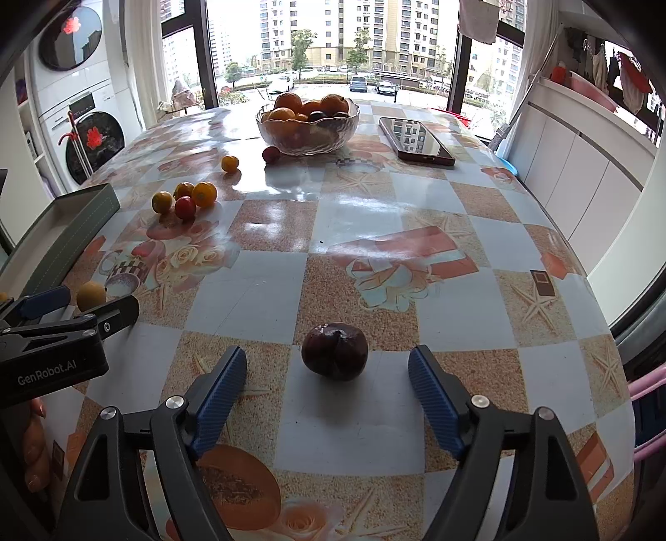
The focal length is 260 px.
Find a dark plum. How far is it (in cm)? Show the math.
Position in the image: (335, 352)
Edge pixels: (303, 340), (367, 361)
Span in pixels = sqrt((367 - 303)^2 + (361 - 340)^2) = 67 px
Actual span: about 2.8 cm
Depth = focal length * actual span / span in pixels = 260 * 2.8 / 67 = 10.9 cm
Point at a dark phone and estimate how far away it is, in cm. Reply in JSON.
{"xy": [416, 141], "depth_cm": 28.2}
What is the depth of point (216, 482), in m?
0.081
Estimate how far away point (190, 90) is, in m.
1.105
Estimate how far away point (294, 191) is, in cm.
21.4
